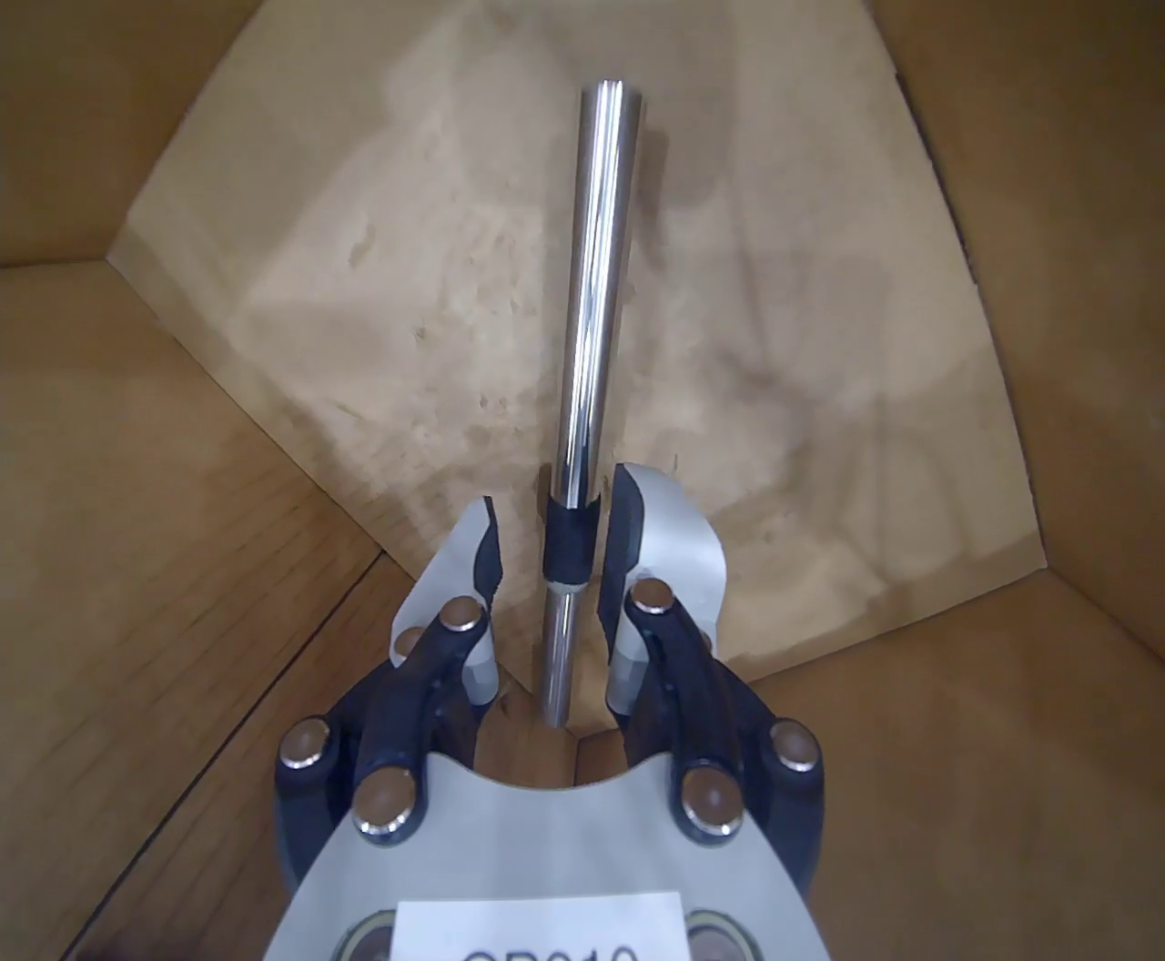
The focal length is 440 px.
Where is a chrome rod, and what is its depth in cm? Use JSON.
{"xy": [595, 274], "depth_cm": 11.1}
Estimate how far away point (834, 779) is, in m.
0.157
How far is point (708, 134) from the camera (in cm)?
11.2
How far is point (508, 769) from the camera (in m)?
0.191
